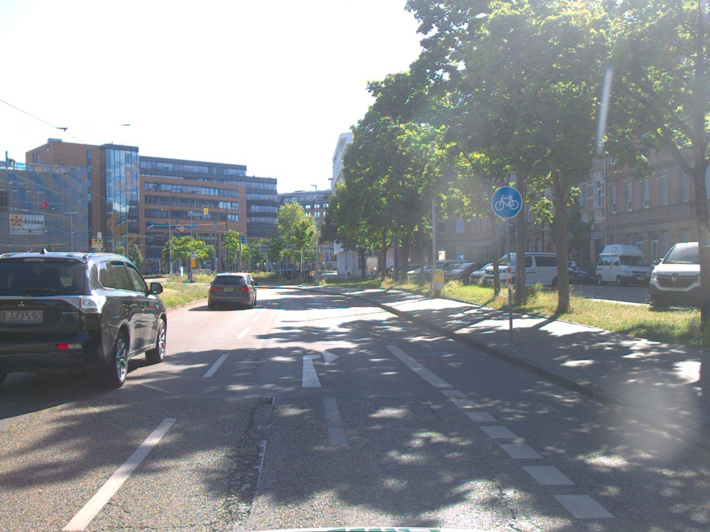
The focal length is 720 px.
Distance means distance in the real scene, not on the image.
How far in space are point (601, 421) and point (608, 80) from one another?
21.2 feet

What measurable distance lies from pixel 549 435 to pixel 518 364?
5247 millimetres

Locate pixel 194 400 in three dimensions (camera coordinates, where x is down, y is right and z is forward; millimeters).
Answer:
(1536, -1923, 8552)

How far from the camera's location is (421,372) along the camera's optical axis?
1117 centimetres

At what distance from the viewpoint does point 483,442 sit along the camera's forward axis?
259 inches

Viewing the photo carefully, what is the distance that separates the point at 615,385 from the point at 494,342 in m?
5.30

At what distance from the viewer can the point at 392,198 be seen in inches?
1664

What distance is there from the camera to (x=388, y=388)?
31.0ft

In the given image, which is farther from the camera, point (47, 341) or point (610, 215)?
point (610, 215)

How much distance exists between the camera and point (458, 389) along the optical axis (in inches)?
369

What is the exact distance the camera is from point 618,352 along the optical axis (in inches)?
471

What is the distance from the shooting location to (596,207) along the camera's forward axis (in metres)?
55.7

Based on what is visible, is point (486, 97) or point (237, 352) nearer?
point (237, 352)

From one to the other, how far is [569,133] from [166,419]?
1372 centimetres

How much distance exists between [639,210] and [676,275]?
31.2 metres

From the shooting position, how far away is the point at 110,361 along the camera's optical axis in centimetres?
850

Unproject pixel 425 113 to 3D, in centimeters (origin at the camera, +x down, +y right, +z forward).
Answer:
(-414, 202, 2041)

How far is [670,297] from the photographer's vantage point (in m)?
20.4

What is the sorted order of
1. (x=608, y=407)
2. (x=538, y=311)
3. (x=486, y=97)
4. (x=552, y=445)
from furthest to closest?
(x=538, y=311)
(x=486, y=97)
(x=608, y=407)
(x=552, y=445)

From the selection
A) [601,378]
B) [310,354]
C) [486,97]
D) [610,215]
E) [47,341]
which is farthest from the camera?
[610,215]

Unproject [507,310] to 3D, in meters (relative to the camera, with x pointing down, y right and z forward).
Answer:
(1.35, 4.83, 22.70)

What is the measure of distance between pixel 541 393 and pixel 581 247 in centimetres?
5244

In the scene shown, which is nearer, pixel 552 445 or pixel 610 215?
pixel 552 445
